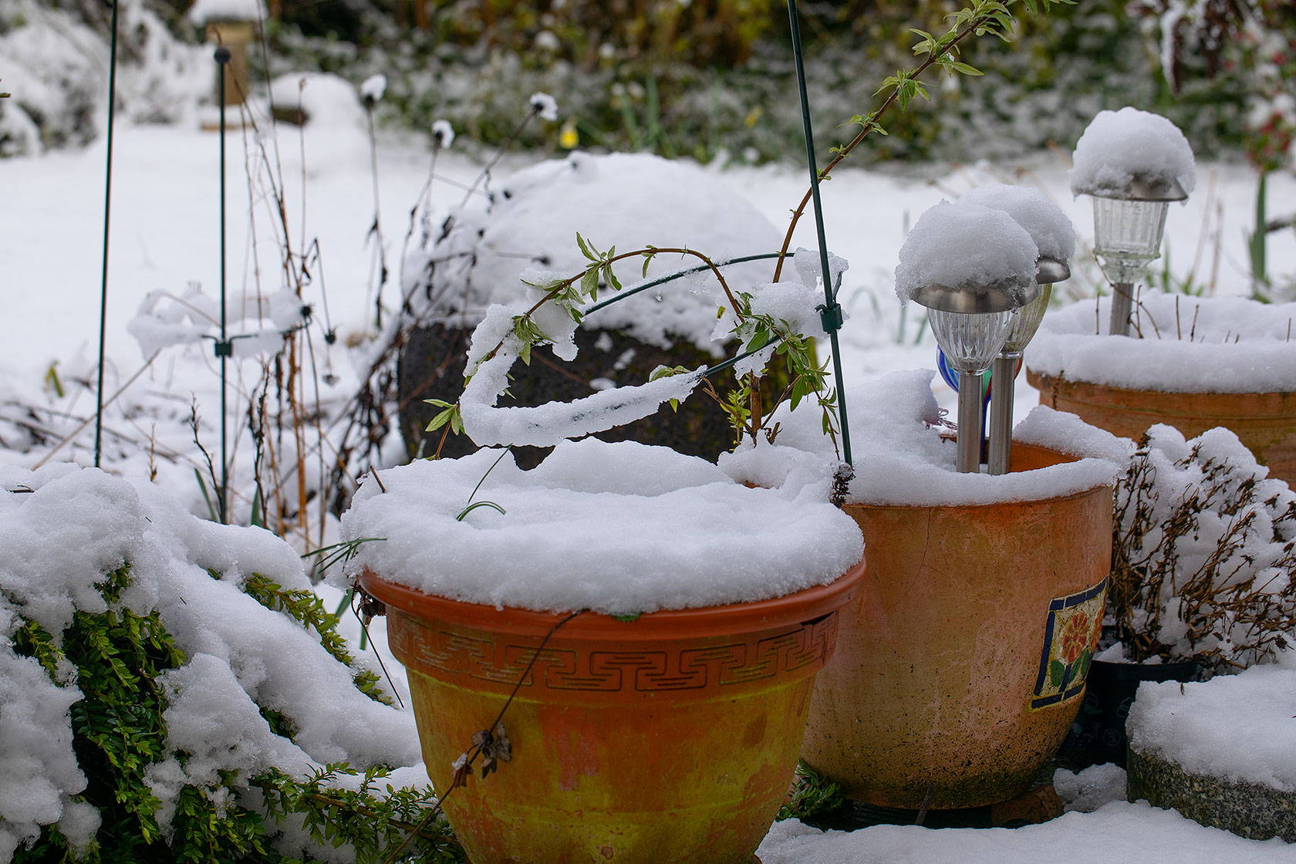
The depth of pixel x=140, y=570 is 127.7 centimetres.
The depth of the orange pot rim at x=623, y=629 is 114.8 centimetres.
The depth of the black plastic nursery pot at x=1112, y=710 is 155.5 centimetres.
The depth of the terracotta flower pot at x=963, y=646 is 134.5 centimetres.
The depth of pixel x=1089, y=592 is 138.8 centimetres.
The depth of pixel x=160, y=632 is 128.3 centimetres.
